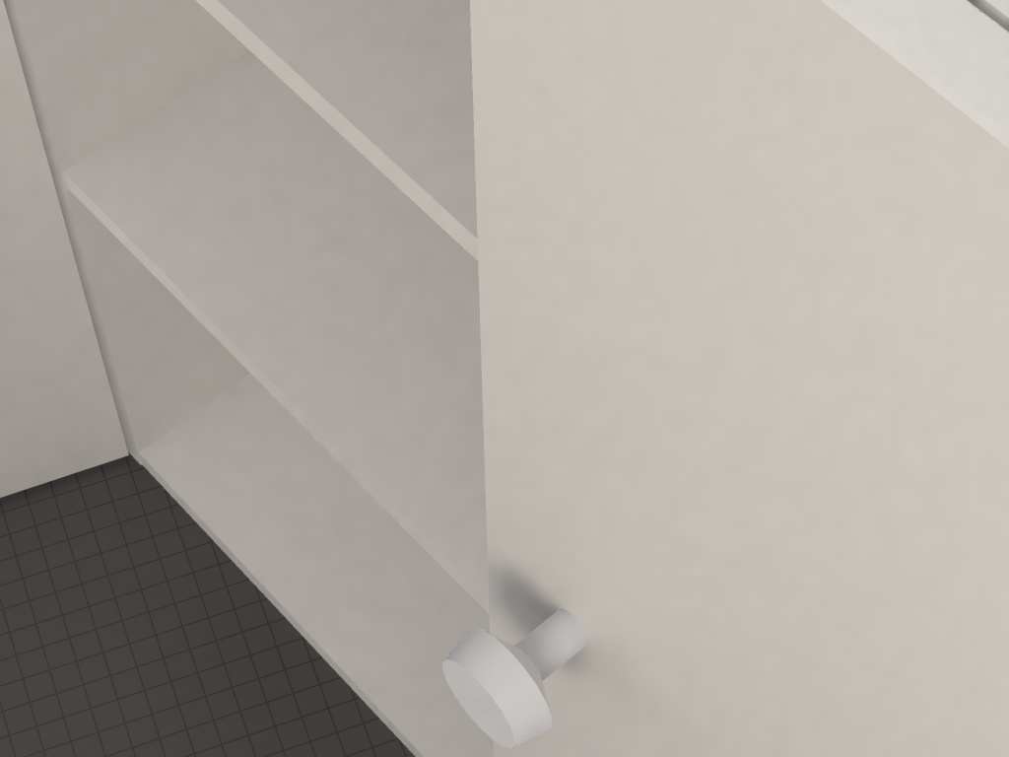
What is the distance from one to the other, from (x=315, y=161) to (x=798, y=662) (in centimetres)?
29.7

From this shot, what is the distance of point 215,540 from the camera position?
813 mm

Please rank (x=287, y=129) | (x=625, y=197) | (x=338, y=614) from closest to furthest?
(x=625, y=197)
(x=287, y=129)
(x=338, y=614)

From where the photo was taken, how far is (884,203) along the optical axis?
325mm

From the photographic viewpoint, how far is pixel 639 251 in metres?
0.393

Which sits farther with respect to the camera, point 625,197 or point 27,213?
point 27,213

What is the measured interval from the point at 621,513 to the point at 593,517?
0.046 feet

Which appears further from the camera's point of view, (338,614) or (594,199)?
(338,614)

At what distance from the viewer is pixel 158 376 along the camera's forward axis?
31.55 inches

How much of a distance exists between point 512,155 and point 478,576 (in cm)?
22.9

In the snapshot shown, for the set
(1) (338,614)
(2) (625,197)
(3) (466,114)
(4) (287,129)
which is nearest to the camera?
(2) (625,197)

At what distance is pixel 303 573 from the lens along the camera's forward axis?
800mm

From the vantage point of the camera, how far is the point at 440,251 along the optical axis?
2.217 ft

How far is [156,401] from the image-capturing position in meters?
0.811

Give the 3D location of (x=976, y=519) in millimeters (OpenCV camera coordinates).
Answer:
(70, 21, 357)

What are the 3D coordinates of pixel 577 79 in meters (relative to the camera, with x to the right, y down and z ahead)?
(0.011, -0.047, 0.374)

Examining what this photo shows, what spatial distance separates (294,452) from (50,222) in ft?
0.481

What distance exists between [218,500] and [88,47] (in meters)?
0.203

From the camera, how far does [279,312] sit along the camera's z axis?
66.5 centimetres

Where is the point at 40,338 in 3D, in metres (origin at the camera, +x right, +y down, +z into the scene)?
(-0.147, -0.013, 0.758)

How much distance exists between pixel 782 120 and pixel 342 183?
0.366m

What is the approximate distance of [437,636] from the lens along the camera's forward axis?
2.581 feet
